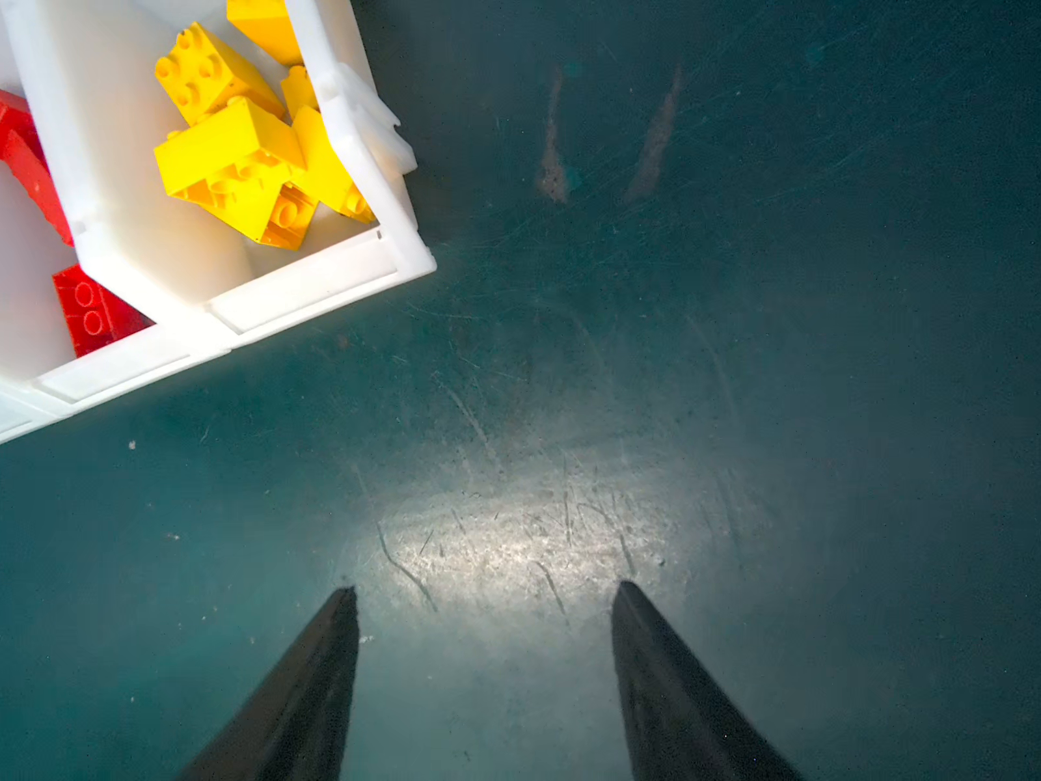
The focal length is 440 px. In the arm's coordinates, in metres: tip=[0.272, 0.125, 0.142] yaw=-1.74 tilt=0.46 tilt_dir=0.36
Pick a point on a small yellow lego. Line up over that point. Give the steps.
Small yellow lego: at (205, 74)
Going straight down, the gripper lands at: (532, 452)
Error right in the picture ≈ -0.143 m
Error up in the picture ≈ 0.165 m
Picture right, in the arm's axes = (cos(yaw), sin(yaw)) = (cos(-1.74), sin(-1.74)) = (-0.168, -0.986)
Picture up, in the arm's axes = (-sin(yaw), cos(yaw)) = (0.986, -0.168)
Move = error right × picture right + error up × picture up = -0.143 × (-0.168, -0.986) + 0.165 × (0.986, -0.168) = (0.187, 0.113) m
Target = tip + move = (0.272, 0.125) + (0.187, 0.113) = (0.459, 0.238) m
Length of the move = √(0.187² + 0.113²) = 0.218 m
Lined up already (within 0.02 m)? 0.218 ≥ 0.02, so no
